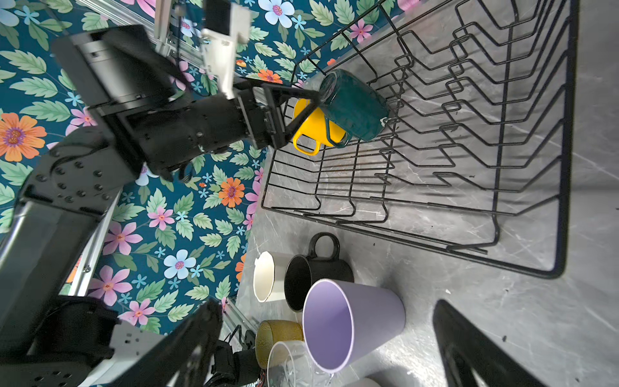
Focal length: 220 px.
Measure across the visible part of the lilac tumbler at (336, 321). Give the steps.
Physical span ≈ 12.7 cm
Opposite edges: (305, 340), (388, 290)
Apparent span = √((388 − 305)² + (340 − 290)²) = 97 px
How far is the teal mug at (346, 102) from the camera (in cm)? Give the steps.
Physical span ≈ 12.3 cm
Opposite edges: (319, 90), (386, 119)
Apparent span = √((386 − 319)² + (119 − 90)²) = 73 px
Depth = focal length × physical span ÷ apparent span = 220 × 12.3 ÷ 73 = 37.1 cm
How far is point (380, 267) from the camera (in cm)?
35.5
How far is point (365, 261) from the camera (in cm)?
38.1
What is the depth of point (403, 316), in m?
0.303
